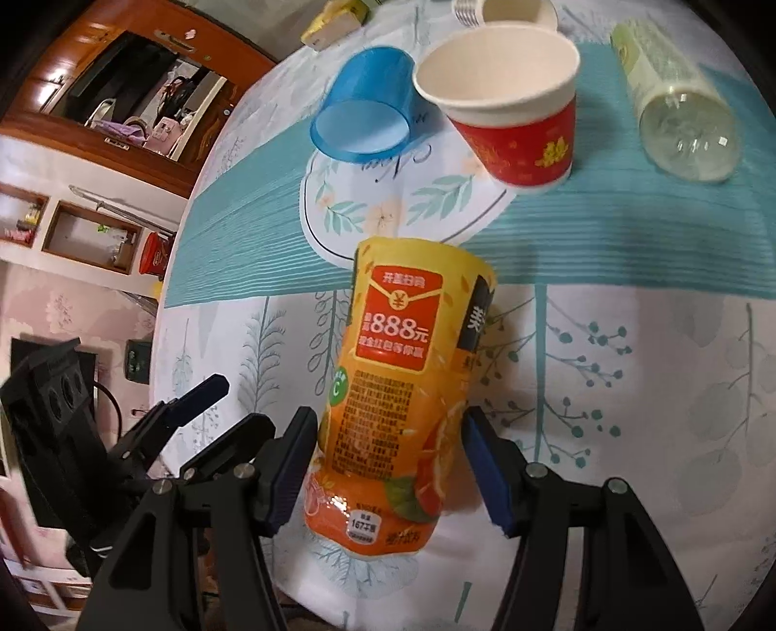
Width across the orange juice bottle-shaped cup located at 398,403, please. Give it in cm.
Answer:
Approx. 4.9 centimeters
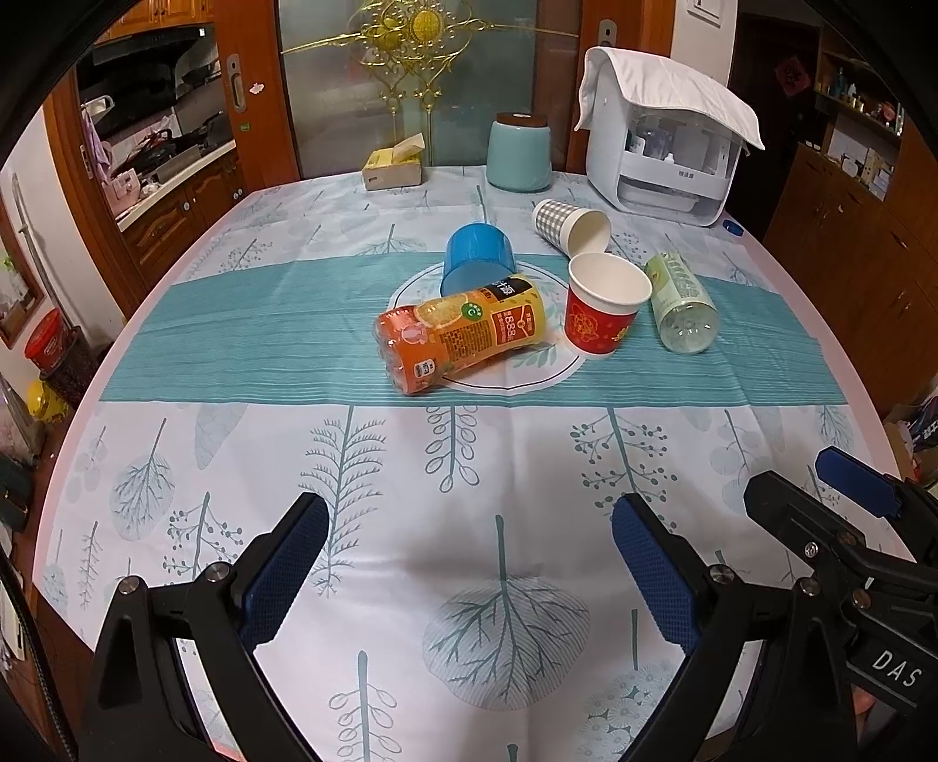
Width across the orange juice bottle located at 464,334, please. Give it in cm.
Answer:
Approx. 5.5 centimeters
